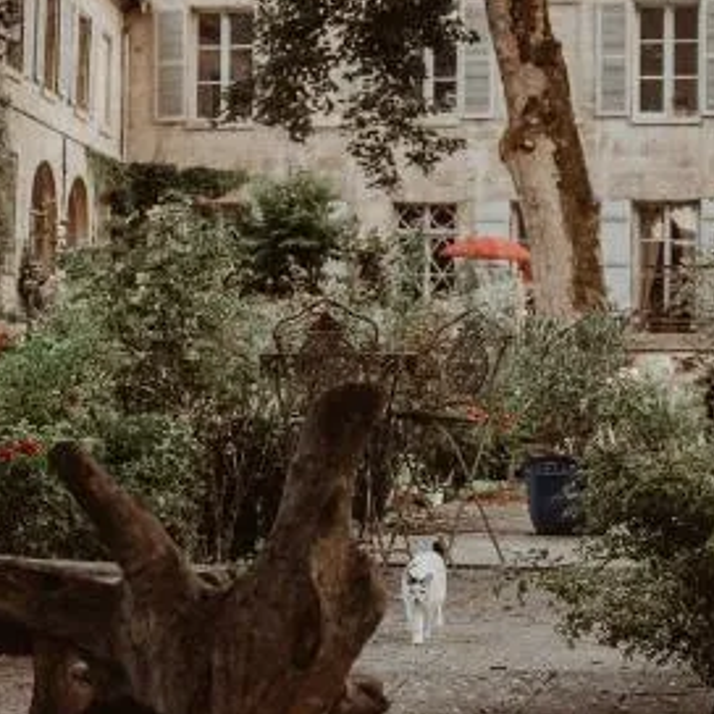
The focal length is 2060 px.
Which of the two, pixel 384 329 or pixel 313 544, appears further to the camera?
pixel 384 329

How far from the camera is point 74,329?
9.58 meters

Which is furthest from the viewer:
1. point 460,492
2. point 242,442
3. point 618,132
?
point 618,132

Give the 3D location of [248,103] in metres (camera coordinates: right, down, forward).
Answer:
(-1.03, -2.40, 19.51)

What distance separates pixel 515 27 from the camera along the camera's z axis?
16771 millimetres

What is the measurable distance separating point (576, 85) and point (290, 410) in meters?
17.8

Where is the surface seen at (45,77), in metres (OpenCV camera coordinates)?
(-3.72, -3.34, 24.67)

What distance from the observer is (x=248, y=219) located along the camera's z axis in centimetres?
2486

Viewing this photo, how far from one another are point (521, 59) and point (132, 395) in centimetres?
802

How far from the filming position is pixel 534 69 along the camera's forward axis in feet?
55.1

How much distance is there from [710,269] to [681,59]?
16.0m

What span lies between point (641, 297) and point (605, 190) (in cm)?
147

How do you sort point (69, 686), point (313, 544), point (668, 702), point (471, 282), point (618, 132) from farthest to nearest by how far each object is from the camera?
point (618, 132) → point (471, 282) → point (668, 702) → point (69, 686) → point (313, 544)

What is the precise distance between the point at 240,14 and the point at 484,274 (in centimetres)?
1074

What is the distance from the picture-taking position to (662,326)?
25060 millimetres

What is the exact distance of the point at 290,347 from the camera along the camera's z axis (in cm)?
1075

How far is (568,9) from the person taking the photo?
26.8 m

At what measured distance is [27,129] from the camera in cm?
2378

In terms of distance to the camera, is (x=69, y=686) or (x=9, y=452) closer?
(x=69, y=686)

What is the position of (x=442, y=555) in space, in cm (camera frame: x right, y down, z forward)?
(36, 82, 863)

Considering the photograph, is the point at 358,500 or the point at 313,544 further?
the point at 358,500

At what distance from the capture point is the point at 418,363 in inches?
413

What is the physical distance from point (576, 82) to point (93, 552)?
19.5 metres
